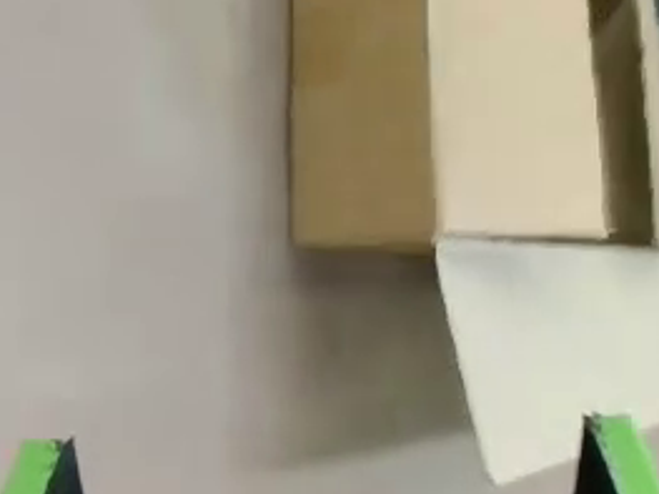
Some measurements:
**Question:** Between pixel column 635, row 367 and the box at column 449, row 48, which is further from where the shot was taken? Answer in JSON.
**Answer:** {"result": "pixel column 635, row 367"}

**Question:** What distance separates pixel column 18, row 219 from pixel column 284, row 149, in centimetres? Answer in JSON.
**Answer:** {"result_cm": 18.4}

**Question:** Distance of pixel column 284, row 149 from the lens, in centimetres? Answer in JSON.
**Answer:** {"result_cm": 53.1}

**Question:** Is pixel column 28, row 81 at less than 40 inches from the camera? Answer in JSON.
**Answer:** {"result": true}

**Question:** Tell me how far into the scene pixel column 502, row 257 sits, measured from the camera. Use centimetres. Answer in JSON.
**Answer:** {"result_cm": 51.1}

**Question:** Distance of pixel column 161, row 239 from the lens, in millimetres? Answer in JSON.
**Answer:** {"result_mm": 458}

